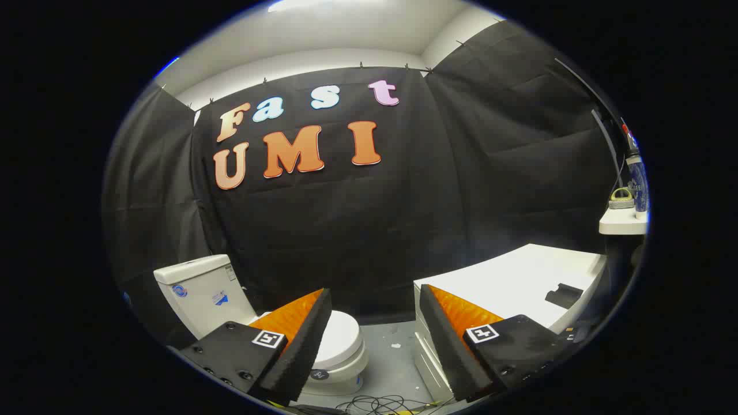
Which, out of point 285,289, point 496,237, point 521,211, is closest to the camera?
point 521,211

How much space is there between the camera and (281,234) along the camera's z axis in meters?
1.158

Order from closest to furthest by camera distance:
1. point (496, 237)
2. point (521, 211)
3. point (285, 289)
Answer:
point (521, 211), point (496, 237), point (285, 289)

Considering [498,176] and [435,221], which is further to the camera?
[435,221]

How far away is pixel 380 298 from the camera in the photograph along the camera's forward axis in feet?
4.236

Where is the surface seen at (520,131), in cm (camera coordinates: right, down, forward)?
(85.9, -54.0, 72.1)

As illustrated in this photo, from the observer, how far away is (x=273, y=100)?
102.8 centimetres

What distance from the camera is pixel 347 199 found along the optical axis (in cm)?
118.2

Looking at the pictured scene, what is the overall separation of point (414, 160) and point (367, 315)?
4.684 ft

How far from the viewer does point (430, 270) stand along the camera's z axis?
1.288m

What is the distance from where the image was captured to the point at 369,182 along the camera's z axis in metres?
1.185

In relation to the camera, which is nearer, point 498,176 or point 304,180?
point 498,176

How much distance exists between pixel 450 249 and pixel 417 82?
61.40 inches

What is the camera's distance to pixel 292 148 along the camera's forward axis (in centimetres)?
110.1

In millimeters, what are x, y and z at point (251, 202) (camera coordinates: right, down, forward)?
(-868, -75, 1105)

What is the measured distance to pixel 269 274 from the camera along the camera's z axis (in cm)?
118.1

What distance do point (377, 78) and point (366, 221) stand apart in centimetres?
130.0

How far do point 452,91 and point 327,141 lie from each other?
1.040m

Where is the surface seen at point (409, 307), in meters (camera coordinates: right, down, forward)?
(0.288, 0.917, 1.325)

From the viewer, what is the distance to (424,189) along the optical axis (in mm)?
1219

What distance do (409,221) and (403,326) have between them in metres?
1.117

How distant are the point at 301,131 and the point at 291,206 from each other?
0.596 meters

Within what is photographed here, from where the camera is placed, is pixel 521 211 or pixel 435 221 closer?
pixel 521 211
